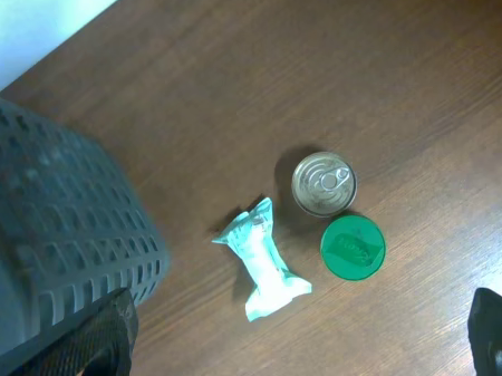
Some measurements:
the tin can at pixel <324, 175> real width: 7.4 centimeters.
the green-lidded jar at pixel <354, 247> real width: 6.4 centimeters.
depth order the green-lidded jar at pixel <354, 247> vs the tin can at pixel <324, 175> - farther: The tin can.
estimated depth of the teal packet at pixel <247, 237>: 42.1 centimeters.
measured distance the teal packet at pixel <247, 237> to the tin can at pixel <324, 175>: 11.5 centimeters.
